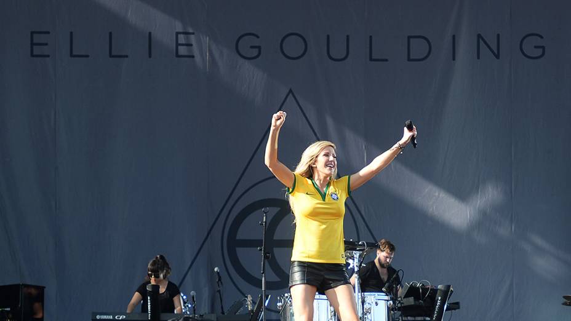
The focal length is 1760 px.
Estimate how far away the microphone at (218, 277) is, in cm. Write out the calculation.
Edge pixels: (215, 266), (220, 287)
Actual size across the line of sight ~ 19.0 cm
Size in pixels = sqrt((220 - 215)**2 + (287 - 266)**2) = 22 px
Depth = focal length * actual size / size in pixels = 1760 * 19.0 / 22 = 1520.0 cm
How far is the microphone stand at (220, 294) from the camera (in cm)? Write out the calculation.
Edge pixels: (217, 269), (222, 314)
Actual size across the line of sight ~ 41.0 cm
Size in pixels = sqrt((222 - 217)**2 + (314 - 269)**2) = 45 px
Depth = focal length * actual size / size in pixels = 1760 * 41.0 / 45 = 1603.6 cm
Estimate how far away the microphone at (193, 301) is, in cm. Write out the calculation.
Edge pixels: (192, 290), (194, 315)
Actual size across the line of sight ~ 19.9 cm
Size in pixels = sqrt((194 - 192)**2 + (315 - 290)**2) = 25 px
Depth = focal length * actual size / size in pixels = 1760 * 19.9 / 25 = 1401.0 cm
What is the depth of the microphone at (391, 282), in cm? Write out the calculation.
Edge pixels: (396, 271), (387, 293)
Actual size across the line of sight ~ 21.2 cm
Size in pixels = sqrt((396 - 387)**2 + (293 - 271)**2) = 24 px
Depth = focal length * actual size / size in pixels = 1760 * 21.2 / 24 = 1554.7 cm
